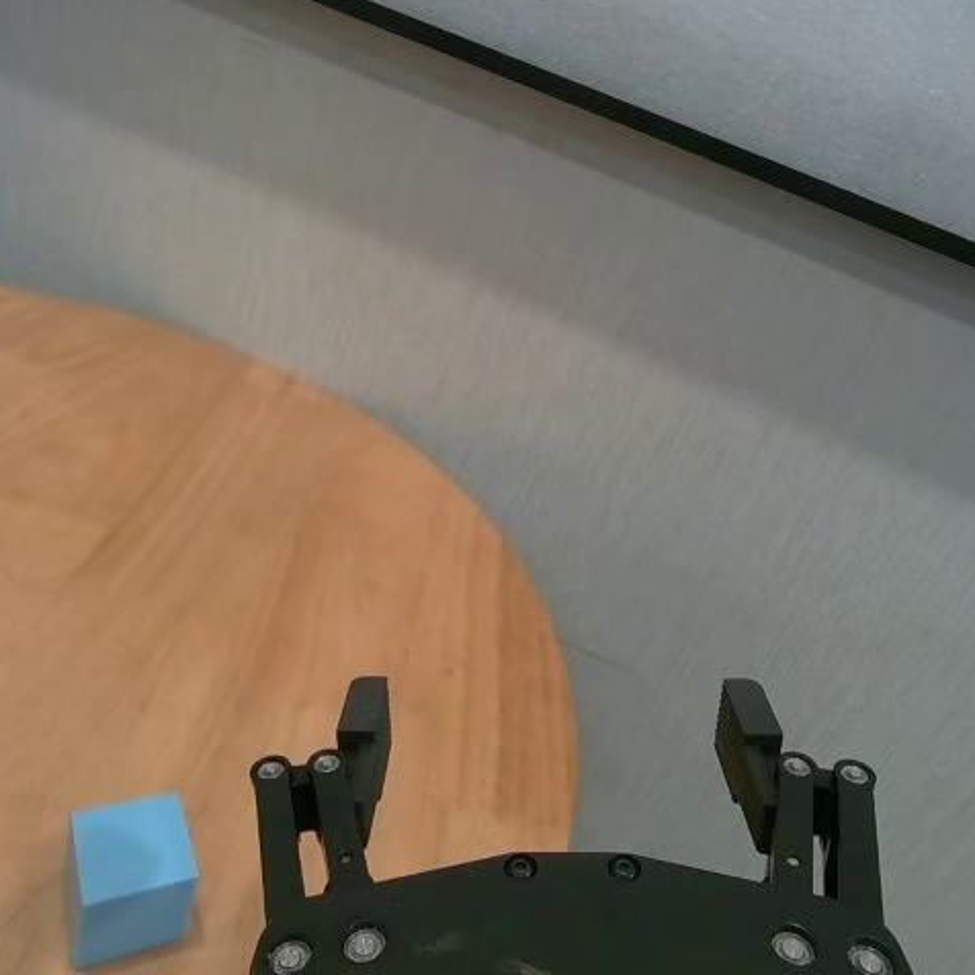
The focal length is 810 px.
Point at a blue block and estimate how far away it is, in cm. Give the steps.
Location: (132, 873)
Opposite edges: (69, 883), (198, 877)
Size in pixels = sqrt((198 - 69)^2 + (883 - 877)^2) = 129 px
Actual size ≈ 3.3 cm
Depth = focal length * actual size / size in pixels = 810 * 3.3 / 129 = 20.7 cm
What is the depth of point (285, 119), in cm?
52.5
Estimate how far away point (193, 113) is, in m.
0.539
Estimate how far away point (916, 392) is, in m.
0.489
